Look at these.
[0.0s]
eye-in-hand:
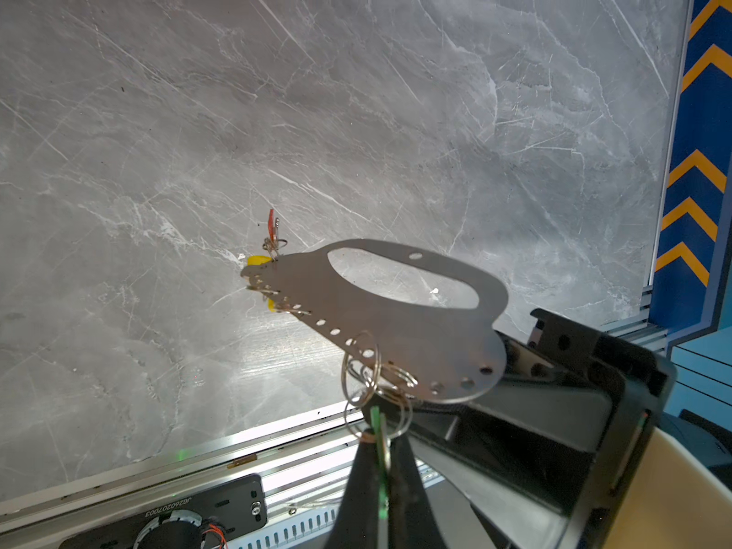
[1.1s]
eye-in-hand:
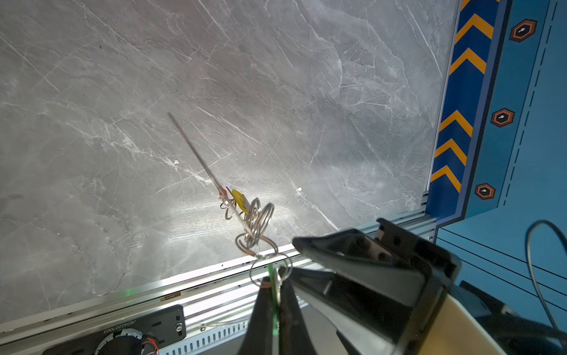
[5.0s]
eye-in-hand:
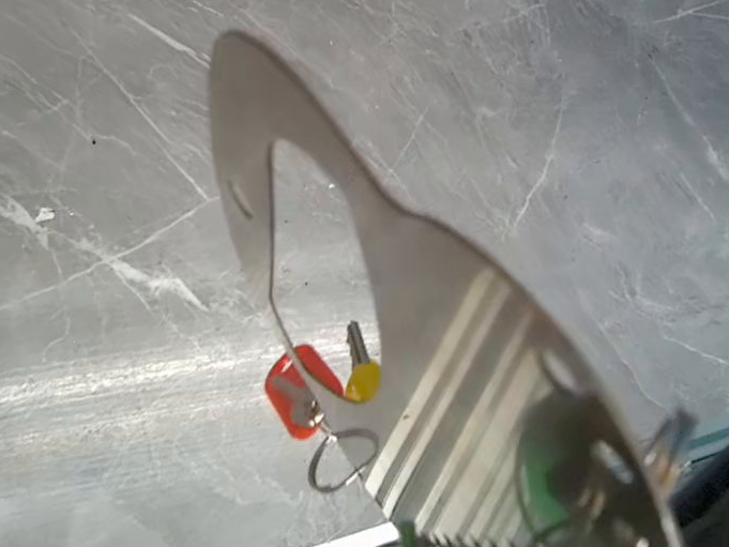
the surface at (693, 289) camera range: 53.3 centimeters
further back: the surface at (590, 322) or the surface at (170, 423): the surface at (590, 322)
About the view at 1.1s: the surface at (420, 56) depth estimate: 51.4 centimeters
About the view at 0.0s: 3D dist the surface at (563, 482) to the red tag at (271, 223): 30.9 centimeters
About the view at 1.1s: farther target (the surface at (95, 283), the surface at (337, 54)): the surface at (337, 54)
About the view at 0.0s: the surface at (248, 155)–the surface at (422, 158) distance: 20.1 centimeters
